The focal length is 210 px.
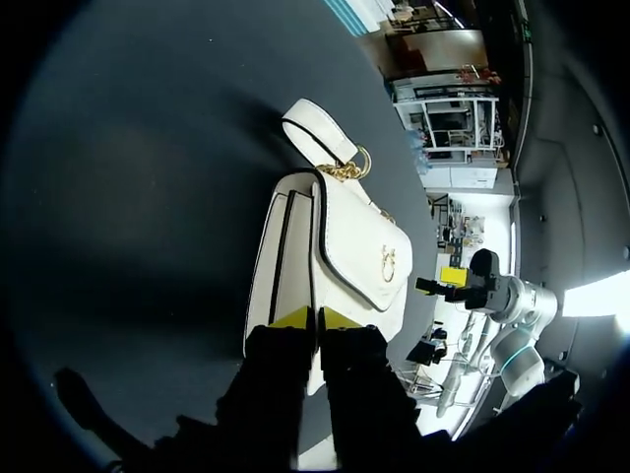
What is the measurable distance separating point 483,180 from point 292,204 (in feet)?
16.746

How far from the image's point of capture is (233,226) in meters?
0.121

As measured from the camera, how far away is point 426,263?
811mm

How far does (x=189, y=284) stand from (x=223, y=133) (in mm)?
91

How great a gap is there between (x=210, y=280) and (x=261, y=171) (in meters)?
0.078

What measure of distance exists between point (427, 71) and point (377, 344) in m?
4.441

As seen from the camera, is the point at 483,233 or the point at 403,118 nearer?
the point at 403,118

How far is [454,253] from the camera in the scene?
451.9 centimetres

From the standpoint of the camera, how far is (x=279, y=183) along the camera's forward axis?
0.451 feet

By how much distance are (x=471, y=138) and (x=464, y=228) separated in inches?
108.86

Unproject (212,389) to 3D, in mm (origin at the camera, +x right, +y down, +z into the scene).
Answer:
(-72, 108, 102)

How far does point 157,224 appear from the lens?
84 mm

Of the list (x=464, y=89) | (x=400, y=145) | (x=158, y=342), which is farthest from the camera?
(x=464, y=89)

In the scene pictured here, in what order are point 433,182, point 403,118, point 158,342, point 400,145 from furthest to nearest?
1. point 433,182
2. point 403,118
3. point 400,145
4. point 158,342

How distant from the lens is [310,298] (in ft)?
0.392

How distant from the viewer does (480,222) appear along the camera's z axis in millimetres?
4516

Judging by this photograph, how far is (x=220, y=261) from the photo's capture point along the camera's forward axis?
115 millimetres

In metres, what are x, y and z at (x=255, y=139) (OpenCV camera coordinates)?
(-0.041, -0.065, 0.128)

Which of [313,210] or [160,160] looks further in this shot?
[313,210]

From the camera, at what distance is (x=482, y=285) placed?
233 mm

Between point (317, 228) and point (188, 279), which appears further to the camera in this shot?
point (317, 228)

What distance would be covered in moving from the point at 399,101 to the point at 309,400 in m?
3.688

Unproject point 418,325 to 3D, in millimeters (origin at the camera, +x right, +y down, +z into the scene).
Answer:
(503, 441, 851)
